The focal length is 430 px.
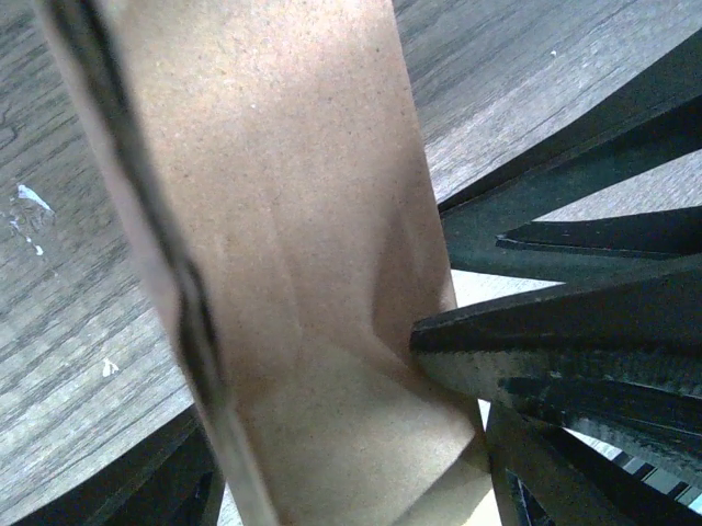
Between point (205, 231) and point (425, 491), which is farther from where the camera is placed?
point (425, 491)

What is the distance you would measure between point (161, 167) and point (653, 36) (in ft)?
0.732

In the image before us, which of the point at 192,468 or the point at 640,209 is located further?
the point at 640,209

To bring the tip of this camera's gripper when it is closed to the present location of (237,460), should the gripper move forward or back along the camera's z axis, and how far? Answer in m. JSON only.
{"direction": "back", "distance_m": 0.020}

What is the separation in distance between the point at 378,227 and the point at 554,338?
0.105 feet

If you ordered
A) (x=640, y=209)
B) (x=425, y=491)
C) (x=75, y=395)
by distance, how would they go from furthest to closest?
(x=640, y=209)
(x=75, y=395)
(x=425, y=491)

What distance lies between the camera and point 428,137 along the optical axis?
171 millimetres

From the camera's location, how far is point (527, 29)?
17.3 centimetres

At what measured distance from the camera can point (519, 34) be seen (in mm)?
173

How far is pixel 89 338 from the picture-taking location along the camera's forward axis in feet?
0.497

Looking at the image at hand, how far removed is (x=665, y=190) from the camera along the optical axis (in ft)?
0.677

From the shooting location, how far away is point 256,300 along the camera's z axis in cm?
6.8

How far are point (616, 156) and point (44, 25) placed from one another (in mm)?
163

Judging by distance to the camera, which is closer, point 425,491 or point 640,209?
point 425,491

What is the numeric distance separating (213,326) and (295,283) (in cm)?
1.4

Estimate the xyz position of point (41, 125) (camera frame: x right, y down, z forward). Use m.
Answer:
(-0.101, -0.045, 0.136)

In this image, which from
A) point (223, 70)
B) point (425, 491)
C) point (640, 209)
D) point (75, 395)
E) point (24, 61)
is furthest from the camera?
point (640, 209)

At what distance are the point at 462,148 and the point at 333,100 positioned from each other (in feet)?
0.396

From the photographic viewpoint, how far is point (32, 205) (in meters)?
0.140

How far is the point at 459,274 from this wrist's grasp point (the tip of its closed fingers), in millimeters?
105

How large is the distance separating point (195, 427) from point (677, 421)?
8.0 centimetres

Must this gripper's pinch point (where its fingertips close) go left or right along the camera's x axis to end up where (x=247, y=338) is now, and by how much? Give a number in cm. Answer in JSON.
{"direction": "left", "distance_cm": 1.8}

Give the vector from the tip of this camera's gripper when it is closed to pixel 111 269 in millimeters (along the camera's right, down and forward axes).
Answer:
(-86, -34, 54)

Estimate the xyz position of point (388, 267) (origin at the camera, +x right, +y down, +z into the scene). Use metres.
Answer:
(0.006, 0.000, 0.074)

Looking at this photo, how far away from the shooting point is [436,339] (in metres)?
0.070

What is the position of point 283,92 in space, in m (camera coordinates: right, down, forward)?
(-0.011, -0.026, 0.064)

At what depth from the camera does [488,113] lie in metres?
0.175
